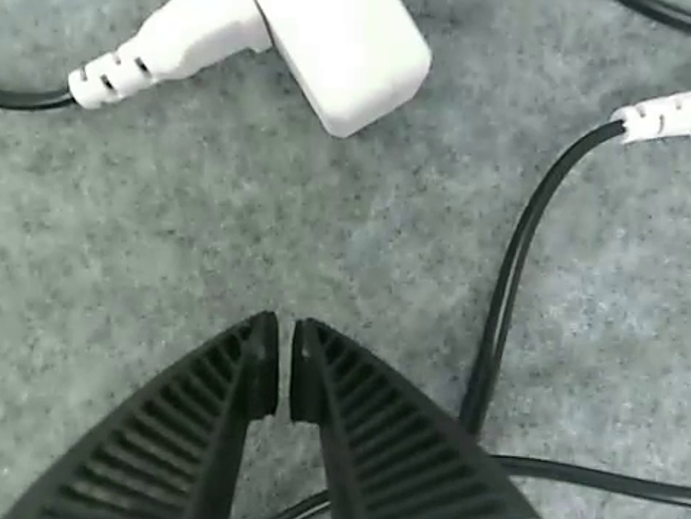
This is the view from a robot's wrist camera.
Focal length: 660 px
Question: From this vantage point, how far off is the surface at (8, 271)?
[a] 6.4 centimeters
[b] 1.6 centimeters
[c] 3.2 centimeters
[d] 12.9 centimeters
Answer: d

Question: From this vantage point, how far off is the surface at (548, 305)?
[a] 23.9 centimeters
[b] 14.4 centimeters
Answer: b

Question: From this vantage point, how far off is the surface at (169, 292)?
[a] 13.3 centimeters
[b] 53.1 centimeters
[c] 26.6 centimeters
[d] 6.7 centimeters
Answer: a

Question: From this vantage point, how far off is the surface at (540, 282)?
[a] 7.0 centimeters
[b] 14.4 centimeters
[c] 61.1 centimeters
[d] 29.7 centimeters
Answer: b

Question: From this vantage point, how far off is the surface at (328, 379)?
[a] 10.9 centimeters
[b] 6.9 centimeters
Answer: a

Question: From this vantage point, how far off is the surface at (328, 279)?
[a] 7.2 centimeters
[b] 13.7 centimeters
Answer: b

